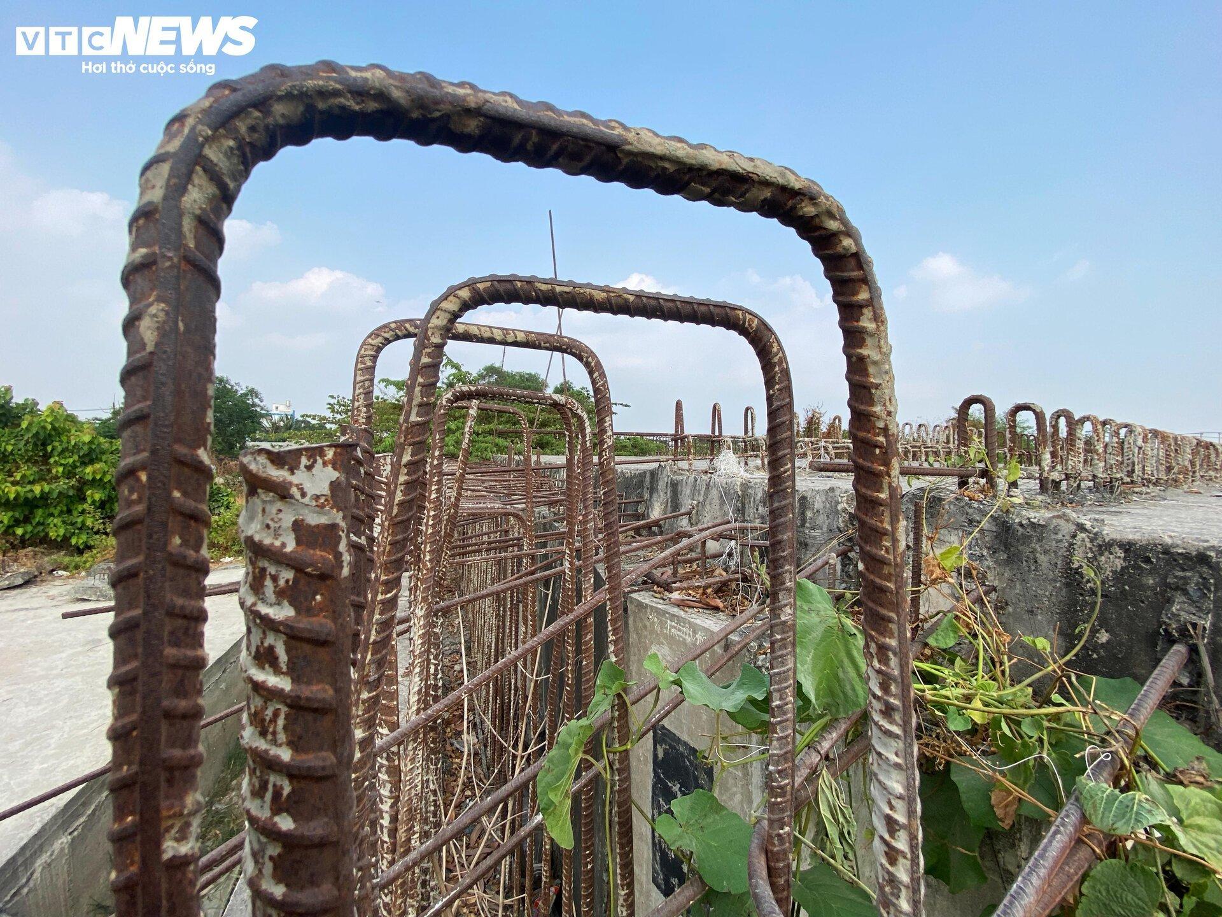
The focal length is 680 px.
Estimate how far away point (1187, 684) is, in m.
1.192
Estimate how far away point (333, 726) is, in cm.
70.3
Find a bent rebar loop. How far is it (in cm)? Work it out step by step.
Position in the image: (988, 433)
Edge pixels: (969, 395), (993, 491)
Span in pixels = √((993 − 969)² + (491 − 395)²) = 99 px
Real span ≈ 24.0 cm
Distance from the camera = focal length × real span / span in pixels = 680 × 24.0 / 99 = 164.8 cm
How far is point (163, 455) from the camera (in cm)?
69.2
